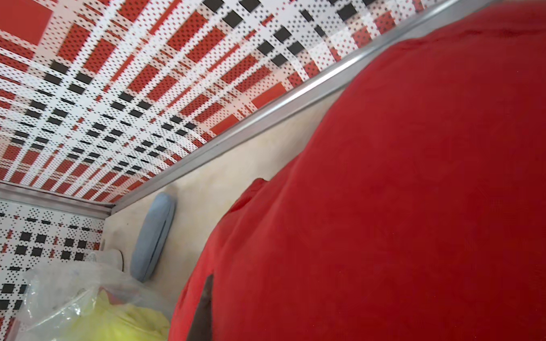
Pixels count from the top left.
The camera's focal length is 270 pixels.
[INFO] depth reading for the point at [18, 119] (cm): 41.8
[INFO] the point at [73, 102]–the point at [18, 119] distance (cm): 12.5
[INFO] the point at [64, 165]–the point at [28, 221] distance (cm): 21.8
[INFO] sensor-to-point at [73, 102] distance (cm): 40.3
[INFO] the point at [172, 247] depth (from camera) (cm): 50.6
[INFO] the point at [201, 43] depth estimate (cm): 34.7
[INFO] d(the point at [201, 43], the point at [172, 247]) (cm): 35.0
